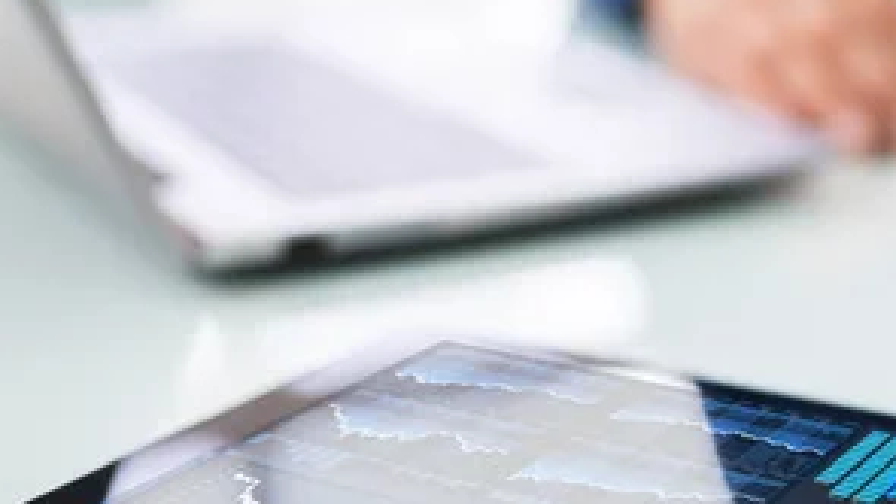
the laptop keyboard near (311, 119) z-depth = 76.4 centimeters
